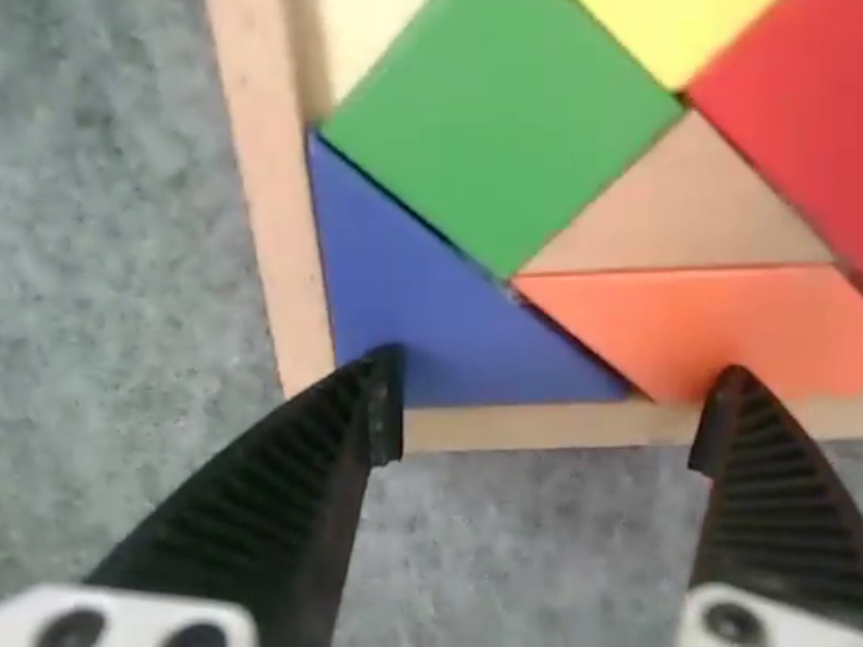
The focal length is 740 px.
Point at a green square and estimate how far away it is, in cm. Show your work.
Position in the image: (497, 100)
Endpoints: (408, 205), (592, 15)
Size in the image = sqrt((592 - 408)^2 + (205 - 15)^2) = 264 px
Real size: about 3.6 cm
Distance from the camera = focal length * real size / size in the image = 740 * 3.6 / 264 = 10.1 cm
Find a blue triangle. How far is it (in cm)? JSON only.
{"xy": [425, 312], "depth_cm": 11.8}
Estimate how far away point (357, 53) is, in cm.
10.6
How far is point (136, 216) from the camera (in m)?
0.121
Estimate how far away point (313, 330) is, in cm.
12.1
